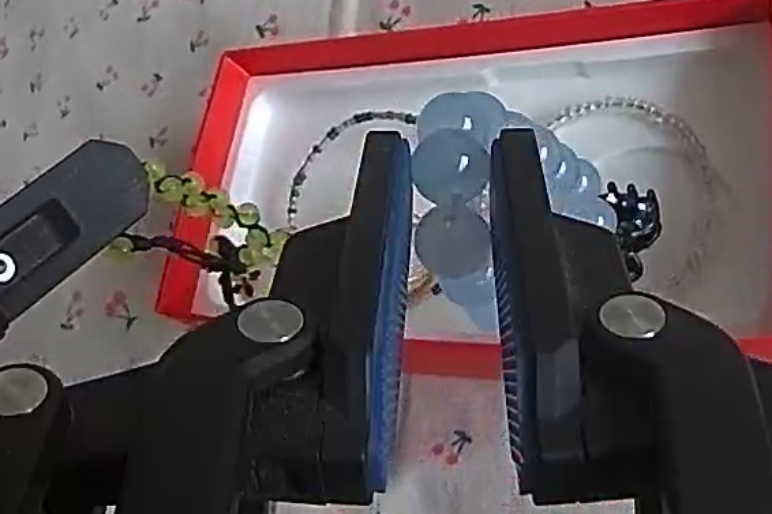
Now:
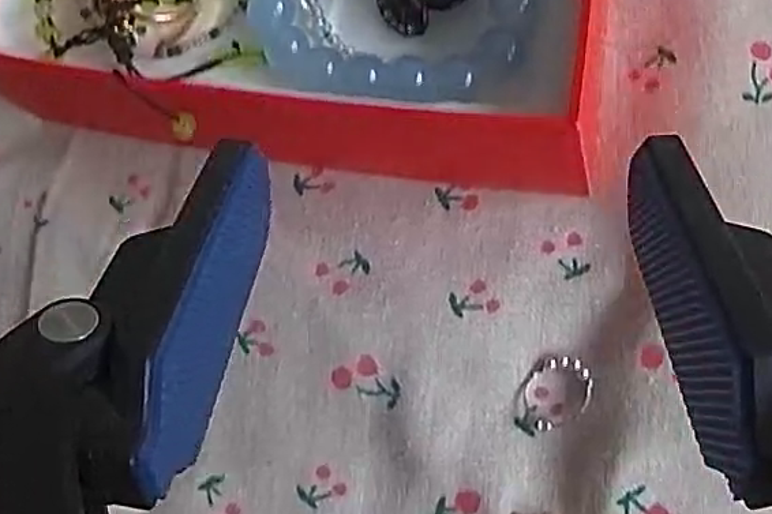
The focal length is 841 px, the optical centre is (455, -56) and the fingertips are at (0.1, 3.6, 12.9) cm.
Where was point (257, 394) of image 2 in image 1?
out of view
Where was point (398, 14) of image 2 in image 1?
[613, 258]
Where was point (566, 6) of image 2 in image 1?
[764, 214]
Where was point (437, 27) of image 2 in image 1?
[648, 266]
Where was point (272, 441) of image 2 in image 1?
out of view
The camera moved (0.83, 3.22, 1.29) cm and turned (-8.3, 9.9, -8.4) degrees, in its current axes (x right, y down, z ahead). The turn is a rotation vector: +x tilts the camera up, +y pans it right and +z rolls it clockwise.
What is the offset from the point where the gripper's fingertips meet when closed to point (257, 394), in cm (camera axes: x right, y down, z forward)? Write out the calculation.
In image 1: out of view, so can't triangulate
Depth ≈ 19.2 cm
Right of the camera ≈ -5.2 cm
Down from the camera ≈ 11.7 cm
Offset = (right, down, depth) - fingertips = (-5.2, 11.7, 19.2) - (0.1, 3.6, 12.9) = (-5.3, 8.1, 6.3) cm
Is that point where the fingertips would close? no
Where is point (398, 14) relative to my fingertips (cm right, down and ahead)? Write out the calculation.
In image 1: (613, 258)
Lens distortion: too large to triangulate
Depth ≈ 20.2 cm
Right of the camera = (x - centre x) × depth / focal length = (398 - 455) × 20.2 / 841 = -1.4 cm
Down from the camera = (y - centre y) × depth / focal length = (14 - (-56)) × 20.2 / 841 = 1.7 cm
Offset = (right, down, depth) - fingertips = (-1.4, 1.7, 20.2) - (0.1, 3.6, 12.9) = (-1.5, -1.9, 7.3) cm
Is that point where the fingertips would close? no
